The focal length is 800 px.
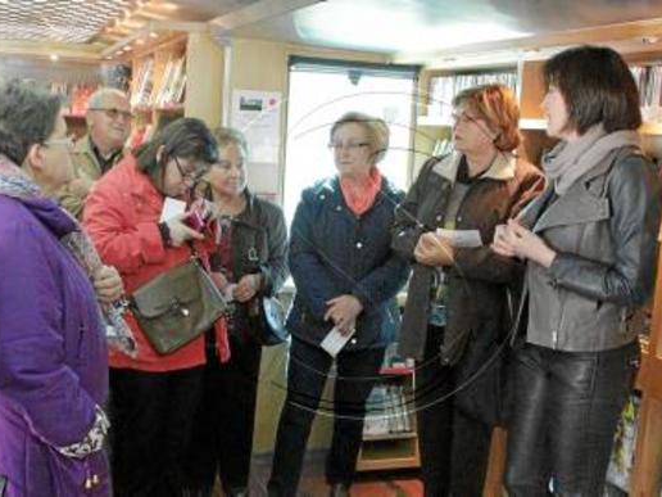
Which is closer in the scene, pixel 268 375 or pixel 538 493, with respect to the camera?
pixel 538 493

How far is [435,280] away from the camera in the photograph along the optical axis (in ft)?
6.39

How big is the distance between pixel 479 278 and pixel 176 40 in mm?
1037

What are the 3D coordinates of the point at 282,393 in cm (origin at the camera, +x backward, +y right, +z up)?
(-228, -14, -41)

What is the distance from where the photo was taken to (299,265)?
2.10m

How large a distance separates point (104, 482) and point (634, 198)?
1138 mm

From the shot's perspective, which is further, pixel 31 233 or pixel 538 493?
pixel 538 493

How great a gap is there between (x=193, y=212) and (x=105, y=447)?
2.11 feet

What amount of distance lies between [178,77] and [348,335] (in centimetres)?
84

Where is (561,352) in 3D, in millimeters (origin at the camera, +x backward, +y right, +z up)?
(-1676, 482, -218)

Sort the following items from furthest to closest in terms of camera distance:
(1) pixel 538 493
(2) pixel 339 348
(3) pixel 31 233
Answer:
(2) pixel 339 348 > (1) pixel 538 493 > (3) pixel 31 233

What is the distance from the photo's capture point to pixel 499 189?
72.8 inches

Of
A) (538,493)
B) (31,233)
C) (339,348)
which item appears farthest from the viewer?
(339,348)

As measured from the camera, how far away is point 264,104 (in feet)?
6.64

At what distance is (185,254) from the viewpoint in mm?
2025

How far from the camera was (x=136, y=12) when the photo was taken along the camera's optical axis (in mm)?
1683

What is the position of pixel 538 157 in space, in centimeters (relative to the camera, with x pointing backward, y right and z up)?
(-217, 56, 25)

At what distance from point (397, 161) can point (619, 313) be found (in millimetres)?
628

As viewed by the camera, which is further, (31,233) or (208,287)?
(208,287)

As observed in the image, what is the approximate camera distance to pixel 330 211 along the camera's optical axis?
1992mm

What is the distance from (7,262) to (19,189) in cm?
13

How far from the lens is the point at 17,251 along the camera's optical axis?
1.22 metres

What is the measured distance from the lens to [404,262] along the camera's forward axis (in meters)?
1.98
